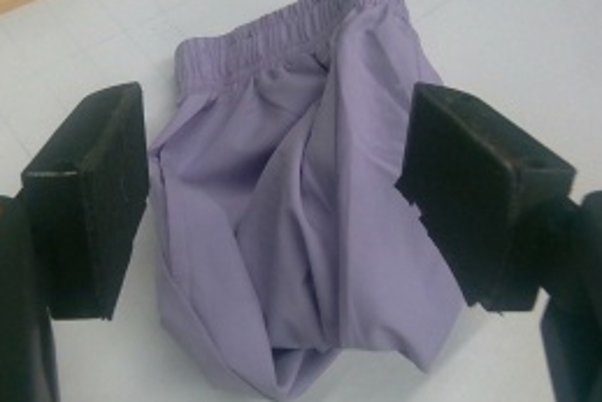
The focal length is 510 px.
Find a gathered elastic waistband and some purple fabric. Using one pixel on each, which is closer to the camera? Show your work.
Gathered elastic waistband: at (219, 61), depth ≈ 28.5 cm
Purple fabric: at (303, 273), depth ≈ 19.5 cm
Depths: 19.5 < 28.5
Closer to the camera: purple fabric
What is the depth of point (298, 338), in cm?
20.3
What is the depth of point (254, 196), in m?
0.224
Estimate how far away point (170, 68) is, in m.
0.311
